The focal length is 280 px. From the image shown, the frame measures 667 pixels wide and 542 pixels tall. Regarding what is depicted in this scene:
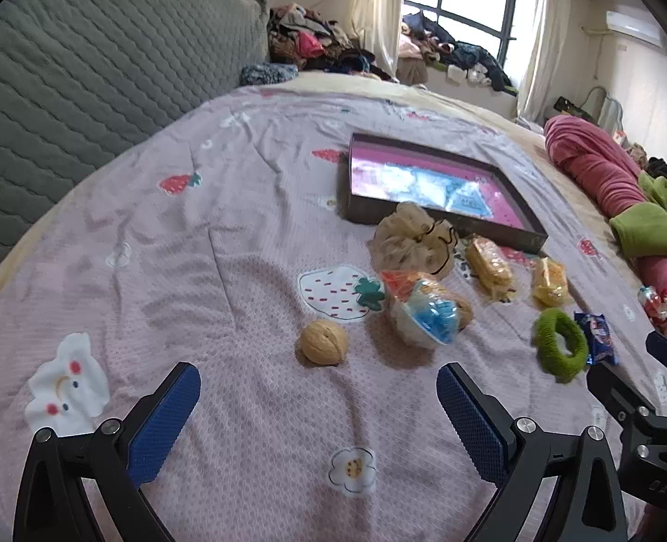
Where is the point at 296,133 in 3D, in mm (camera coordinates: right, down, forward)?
(-71, -273, 512)

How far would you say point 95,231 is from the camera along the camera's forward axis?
242mm

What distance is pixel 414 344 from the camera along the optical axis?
0.643 ft

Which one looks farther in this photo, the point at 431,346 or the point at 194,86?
the point at 194,86

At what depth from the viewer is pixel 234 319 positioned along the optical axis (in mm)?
209

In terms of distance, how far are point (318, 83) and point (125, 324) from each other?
4.176ft

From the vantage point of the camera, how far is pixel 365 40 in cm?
183.1

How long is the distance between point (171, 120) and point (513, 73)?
3.40m

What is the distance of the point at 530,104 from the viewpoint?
201.5 centimetres

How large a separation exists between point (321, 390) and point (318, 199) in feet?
0.81

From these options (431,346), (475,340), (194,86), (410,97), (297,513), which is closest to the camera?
(297,513)

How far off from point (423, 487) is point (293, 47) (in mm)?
1952

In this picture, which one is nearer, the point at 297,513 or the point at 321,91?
the point at 297,513

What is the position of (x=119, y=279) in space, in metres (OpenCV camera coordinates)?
(-0.198, 0.006, 0.210)

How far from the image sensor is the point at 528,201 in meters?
0.46

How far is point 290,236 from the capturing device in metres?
0.29

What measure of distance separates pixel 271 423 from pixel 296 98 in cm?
82.6

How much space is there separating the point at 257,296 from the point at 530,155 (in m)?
1.04

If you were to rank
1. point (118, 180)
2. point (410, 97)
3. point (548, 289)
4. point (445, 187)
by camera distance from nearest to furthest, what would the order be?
1. point (548, 289)
2. point (118, 180)
3. point (445, 187)
4. point (410, 97)

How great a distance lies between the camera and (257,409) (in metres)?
0.16

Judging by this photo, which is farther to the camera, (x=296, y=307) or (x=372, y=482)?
(x=296, y=307)

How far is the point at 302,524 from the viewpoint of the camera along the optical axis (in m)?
0.11

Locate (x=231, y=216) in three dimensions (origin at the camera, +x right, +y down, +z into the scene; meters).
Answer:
(-0.113, -0.061, 0.298)
